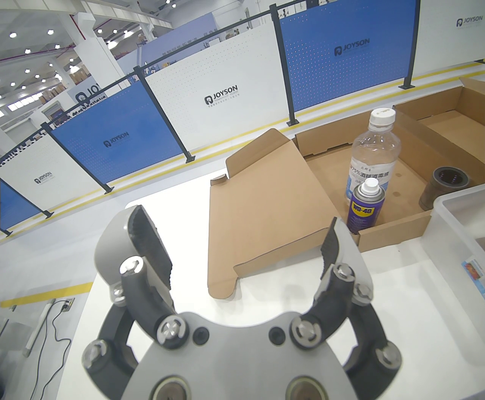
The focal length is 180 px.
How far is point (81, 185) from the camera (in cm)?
283.1
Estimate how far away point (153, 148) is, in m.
2.468
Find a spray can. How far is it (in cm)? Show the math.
Location: (368, 196)
Edges: (350, 200), (379, 211)
Span in the image = sqrt((379 - 350)**2 + (211 - 200)**2) = 31 px
True span ~ 4.3 cm
Depth = focal length * true span / span in the image = 180 * 4.3 / 31 = 25.0 cm
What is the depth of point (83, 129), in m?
2.188
